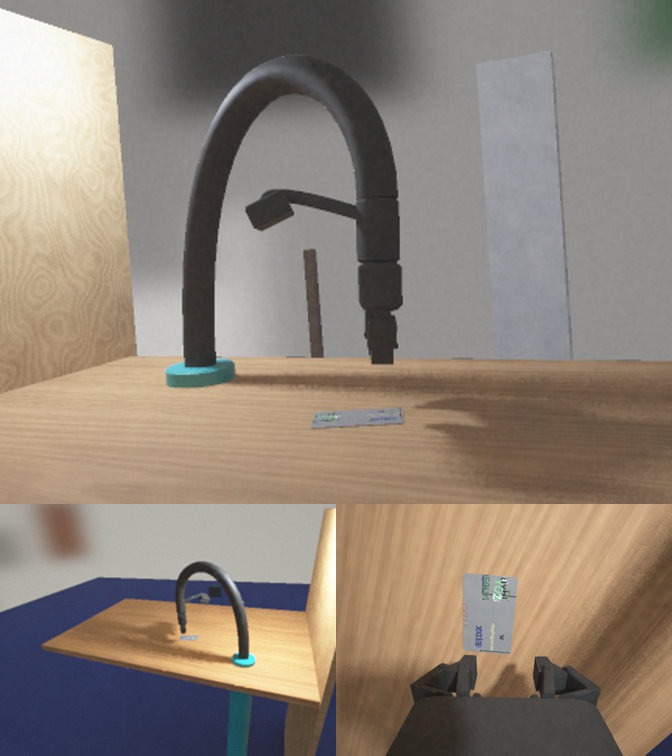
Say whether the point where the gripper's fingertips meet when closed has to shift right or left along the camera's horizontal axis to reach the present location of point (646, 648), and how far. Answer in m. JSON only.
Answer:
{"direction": "right", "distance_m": 0.155}

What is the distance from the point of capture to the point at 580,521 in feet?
0.542

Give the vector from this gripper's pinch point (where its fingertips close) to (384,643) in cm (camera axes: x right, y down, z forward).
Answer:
(-13.9, -1.5, 5.6)

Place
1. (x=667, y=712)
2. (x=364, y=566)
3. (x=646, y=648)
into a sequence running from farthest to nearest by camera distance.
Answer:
(x=667, y=712), (x=646, y=648), (x=364, y=566)

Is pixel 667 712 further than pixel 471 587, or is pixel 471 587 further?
pixel 667 712

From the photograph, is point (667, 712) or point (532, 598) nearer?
point (532, 598)

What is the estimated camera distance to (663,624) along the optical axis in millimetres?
197

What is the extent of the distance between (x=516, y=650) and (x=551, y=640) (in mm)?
40

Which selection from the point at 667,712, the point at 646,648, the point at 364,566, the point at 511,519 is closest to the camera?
the point at 511,519

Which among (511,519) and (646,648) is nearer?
(511,519)

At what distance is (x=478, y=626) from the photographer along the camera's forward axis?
0.676 ft

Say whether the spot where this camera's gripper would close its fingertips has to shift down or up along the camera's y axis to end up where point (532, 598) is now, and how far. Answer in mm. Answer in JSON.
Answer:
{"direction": "up", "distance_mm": 62}

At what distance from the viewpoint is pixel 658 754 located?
1.495 m

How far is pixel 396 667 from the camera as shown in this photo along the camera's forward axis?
23.3 centimetres

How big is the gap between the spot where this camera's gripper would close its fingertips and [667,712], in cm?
23.2

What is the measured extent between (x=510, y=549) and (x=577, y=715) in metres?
0.145

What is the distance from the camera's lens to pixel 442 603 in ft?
0.653

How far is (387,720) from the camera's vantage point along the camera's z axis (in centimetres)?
26.8

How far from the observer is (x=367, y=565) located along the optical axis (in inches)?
7.38

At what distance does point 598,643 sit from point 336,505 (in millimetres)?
283

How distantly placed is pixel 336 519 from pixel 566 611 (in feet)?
0.761

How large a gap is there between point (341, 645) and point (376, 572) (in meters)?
0.104

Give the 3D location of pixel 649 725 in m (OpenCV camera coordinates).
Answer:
(0.192, 0.126, 0.251)

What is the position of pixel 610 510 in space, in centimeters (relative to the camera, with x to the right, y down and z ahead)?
(9.0, -10.1, 16.1)

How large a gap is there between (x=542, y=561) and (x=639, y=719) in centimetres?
23.9

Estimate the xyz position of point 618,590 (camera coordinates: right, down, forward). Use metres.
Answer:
(0.111, -0.038, 0.186)

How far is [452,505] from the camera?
165mm
